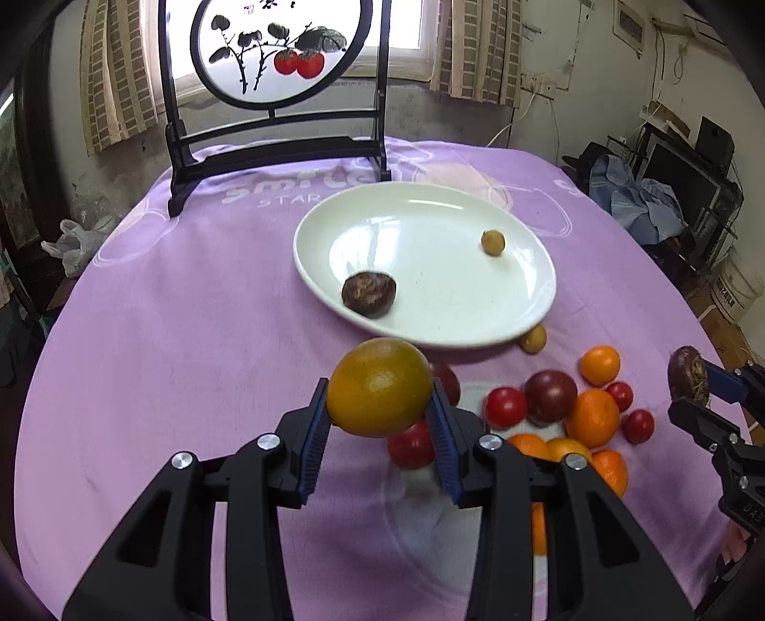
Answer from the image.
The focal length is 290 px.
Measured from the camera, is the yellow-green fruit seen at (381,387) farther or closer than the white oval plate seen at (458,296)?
closer
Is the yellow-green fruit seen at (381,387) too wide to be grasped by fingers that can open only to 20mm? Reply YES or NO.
YES
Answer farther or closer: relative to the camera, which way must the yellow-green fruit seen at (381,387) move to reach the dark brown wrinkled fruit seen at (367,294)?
farther
